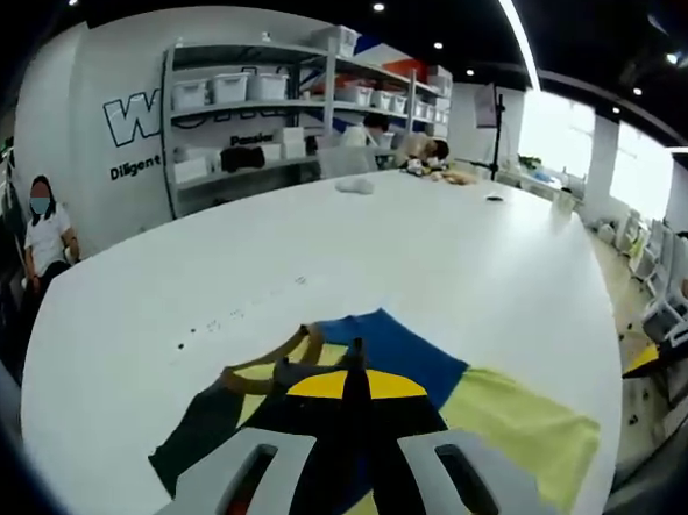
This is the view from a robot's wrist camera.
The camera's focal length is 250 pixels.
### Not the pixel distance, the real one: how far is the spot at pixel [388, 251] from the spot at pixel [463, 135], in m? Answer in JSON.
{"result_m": 5.085}

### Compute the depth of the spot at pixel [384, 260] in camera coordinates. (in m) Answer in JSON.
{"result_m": 0.482}

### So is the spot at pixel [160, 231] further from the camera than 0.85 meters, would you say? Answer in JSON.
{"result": false}

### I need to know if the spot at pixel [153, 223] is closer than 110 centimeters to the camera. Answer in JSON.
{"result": false}

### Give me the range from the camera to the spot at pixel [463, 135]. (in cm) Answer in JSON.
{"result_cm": 424.3}

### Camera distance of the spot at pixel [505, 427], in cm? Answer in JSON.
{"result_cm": 17.6}

